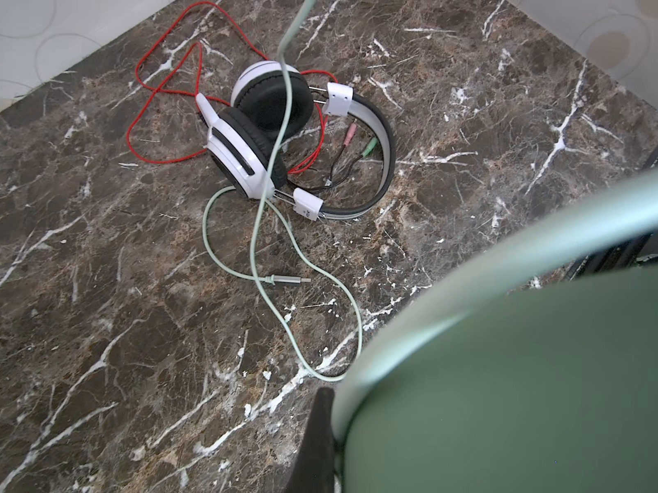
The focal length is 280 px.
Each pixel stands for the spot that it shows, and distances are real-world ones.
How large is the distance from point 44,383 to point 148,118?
332mm

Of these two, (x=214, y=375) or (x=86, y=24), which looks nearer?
(x=214, y=375)

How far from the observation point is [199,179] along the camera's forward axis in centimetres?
38.5

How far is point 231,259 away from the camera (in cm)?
35.7

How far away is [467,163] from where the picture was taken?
386 mm

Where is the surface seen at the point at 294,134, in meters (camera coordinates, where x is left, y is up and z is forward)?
(0.048, 0.151, 0.400)

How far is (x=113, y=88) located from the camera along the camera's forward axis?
0.423 metres

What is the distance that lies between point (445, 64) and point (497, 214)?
24.2cm

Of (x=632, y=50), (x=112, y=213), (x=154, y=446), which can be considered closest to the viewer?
(x=154, y=446)

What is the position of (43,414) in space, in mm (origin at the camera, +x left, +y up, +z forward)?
(311, -172, 317)

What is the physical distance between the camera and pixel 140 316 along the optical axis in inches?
13.42

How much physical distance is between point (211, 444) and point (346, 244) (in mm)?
258

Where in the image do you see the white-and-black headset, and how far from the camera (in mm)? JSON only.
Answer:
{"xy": [261, 103], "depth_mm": 314}

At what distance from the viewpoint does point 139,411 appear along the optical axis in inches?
12.42

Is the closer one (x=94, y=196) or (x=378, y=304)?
(x=378, y=304)

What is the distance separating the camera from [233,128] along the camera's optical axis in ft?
0.942

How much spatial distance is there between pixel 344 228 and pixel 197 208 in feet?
0.642

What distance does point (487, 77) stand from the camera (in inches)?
16.65
